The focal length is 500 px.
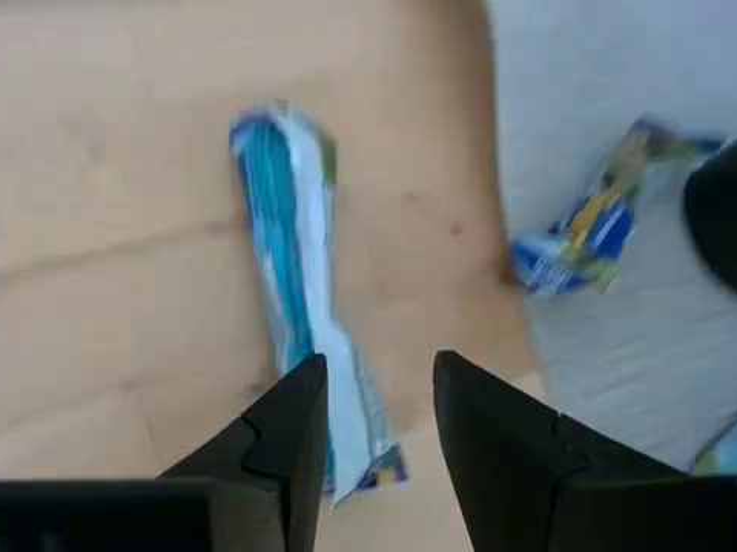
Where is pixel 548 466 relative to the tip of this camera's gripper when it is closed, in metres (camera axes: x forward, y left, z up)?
(-0.049, -0.020, -0.003)

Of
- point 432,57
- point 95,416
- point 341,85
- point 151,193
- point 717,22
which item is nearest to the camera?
point 95,416

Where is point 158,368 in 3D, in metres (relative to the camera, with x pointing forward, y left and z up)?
(0.155, 0.068, -0.030)

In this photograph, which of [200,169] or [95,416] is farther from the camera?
[200,169]

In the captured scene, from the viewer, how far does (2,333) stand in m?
0.140

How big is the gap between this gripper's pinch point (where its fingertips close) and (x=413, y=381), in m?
0.082

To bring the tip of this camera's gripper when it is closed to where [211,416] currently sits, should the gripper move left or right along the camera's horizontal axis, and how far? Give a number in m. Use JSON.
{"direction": "left", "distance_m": 0.053}

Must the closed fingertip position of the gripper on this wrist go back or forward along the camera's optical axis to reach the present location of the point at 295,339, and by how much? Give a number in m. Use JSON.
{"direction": "forward", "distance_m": 0.053}

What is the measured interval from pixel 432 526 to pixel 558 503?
131mm

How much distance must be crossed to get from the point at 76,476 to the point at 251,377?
59 mm

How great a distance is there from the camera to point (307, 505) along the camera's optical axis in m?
0.074

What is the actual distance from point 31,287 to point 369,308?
0.374 feet

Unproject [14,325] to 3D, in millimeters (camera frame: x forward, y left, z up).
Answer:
(142, 108, -15)

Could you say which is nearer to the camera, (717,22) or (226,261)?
(226,261)

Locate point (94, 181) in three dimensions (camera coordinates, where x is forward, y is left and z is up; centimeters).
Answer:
(16.3, 9.4, 3.2)

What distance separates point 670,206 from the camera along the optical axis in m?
0.265

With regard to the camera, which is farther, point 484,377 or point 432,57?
point 432,57

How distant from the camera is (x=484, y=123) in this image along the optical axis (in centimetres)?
23.5

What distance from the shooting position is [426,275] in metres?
0.202

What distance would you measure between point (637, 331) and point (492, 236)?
0.273ft

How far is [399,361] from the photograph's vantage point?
0.188 metres

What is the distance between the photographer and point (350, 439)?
16.0 cm

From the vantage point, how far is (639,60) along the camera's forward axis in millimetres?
283

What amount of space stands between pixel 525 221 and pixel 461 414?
15.6 cm

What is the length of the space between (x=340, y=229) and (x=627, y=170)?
0.127m

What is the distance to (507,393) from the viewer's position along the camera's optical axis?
8.4 cm

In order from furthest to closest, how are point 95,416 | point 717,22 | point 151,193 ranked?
point 717,22
point 151,193
point 95,416
